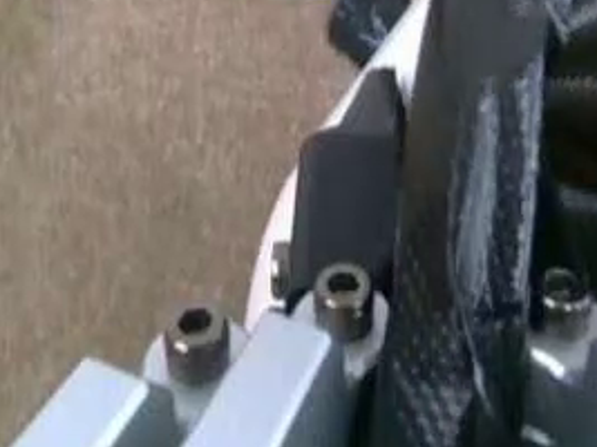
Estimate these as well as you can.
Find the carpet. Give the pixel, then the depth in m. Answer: (39,157), 0.441 meters
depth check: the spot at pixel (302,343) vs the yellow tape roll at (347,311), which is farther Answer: I don't see any yellow tape roll in this image.
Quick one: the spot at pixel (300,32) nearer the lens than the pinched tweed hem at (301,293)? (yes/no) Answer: I can't find the pinched tweed hem in this picture.
